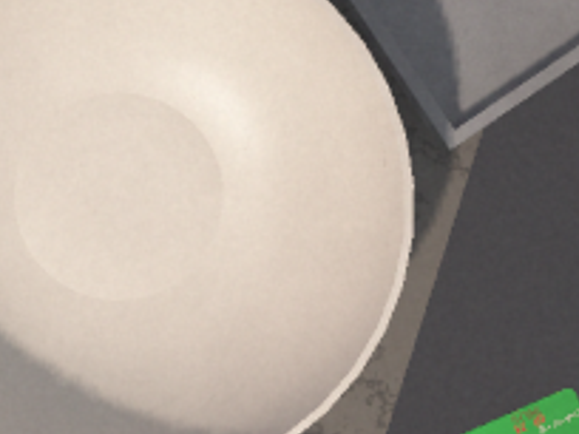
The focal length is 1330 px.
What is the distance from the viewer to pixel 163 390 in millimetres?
505

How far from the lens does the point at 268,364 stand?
501 mm

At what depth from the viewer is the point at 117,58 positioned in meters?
0.499

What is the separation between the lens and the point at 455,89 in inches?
20.56

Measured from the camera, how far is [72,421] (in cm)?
49.1

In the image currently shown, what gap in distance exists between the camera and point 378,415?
53.8 cm
